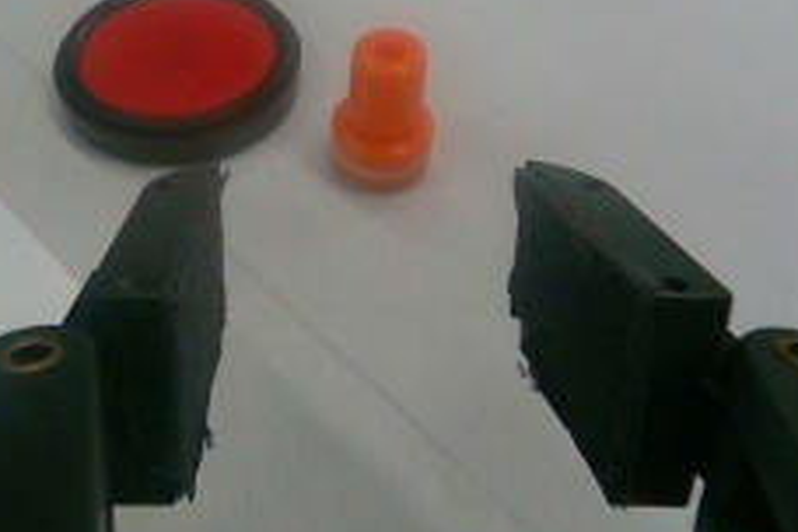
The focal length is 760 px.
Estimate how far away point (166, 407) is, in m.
0.076
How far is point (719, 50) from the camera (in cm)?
23.2
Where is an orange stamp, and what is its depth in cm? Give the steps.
Position in the image: (386, 110)
Edges: (385, 29), (385, 190)
Size in the image = 190 - 29 = 161 px
Actual size: about 4.0 cm
Distance from the camera = focal length * actual size / size in the image = 760 * 4.0 / 161 = 18.9 cm
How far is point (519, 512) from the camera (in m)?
0.142
